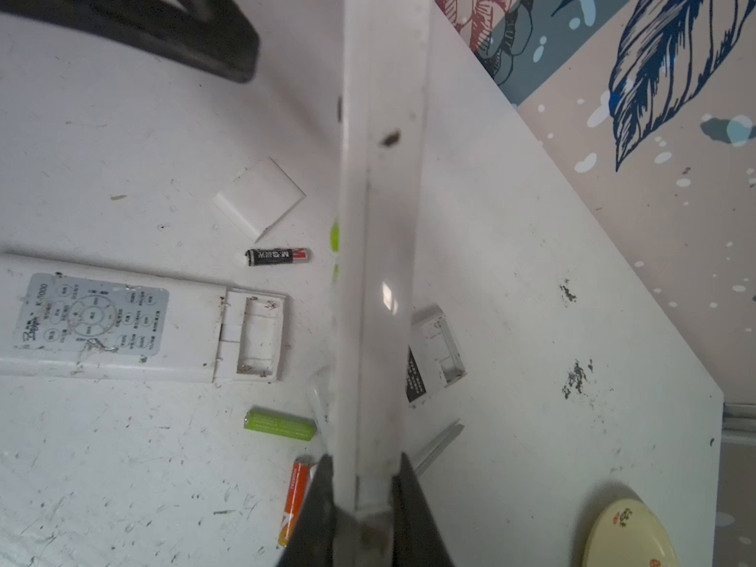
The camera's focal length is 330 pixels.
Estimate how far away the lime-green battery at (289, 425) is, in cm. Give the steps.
Real size ≈ 4.5 cm
Opposite edges: (245, 417), (315, 431)
Apparent size = √((315 - 245)² + (431 - 417)²) = 71 px
Depth = focal length × real size / apparent size = 330 × 4.5 / 71 = 20.9 cm
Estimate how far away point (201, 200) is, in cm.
22.3
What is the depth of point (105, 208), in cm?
19.7
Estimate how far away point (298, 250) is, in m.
0.24
